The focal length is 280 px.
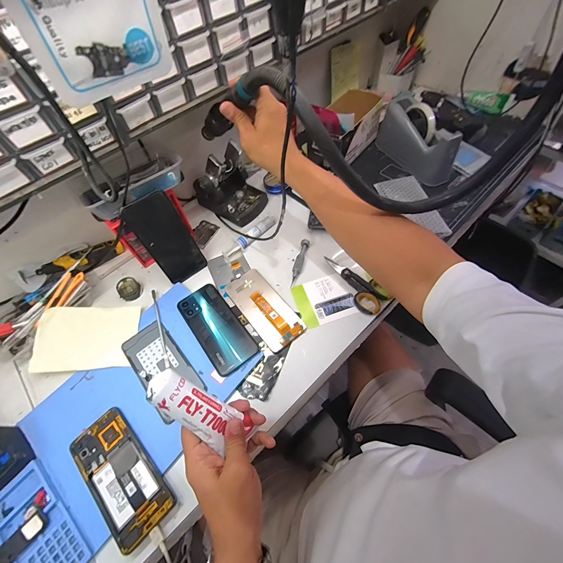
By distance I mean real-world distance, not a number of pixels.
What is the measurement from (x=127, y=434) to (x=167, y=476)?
8.1 cm

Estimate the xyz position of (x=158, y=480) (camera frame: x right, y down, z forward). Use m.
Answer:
(-0.159, 0.258, 0.361)

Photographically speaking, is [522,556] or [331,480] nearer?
[522,556]

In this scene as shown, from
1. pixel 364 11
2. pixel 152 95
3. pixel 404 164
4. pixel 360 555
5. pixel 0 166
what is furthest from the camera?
pixel 404 164

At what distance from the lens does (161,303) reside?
0.503 meters

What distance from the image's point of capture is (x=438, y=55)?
0.786 m

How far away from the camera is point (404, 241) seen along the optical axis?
0.356 meters

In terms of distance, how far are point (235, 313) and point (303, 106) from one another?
32.2 centimetres

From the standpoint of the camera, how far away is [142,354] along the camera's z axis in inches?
17.81

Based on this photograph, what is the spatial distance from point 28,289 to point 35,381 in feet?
0.532

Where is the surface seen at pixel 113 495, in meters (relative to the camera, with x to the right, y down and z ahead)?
(-0.212, 0.270, 0.351)

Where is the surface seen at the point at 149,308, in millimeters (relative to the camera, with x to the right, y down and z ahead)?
(-238, 48, 500)

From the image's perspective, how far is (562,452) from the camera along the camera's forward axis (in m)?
0.190

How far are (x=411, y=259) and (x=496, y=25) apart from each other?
2.399 ft

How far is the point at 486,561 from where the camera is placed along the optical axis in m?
0.187

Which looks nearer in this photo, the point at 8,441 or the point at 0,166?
the point at 0,166

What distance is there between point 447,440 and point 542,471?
14.17 inches

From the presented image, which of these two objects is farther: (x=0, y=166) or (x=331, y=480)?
(x=331, y=480)

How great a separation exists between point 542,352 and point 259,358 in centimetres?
33.6

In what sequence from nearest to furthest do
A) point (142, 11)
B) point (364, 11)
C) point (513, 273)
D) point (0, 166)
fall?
point (142, 11) < point (0, 166) < point (364, 11) < point (513, 273)

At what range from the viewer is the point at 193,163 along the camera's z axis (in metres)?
0.603

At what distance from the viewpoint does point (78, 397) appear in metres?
0.421

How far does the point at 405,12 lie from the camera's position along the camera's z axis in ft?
2.346
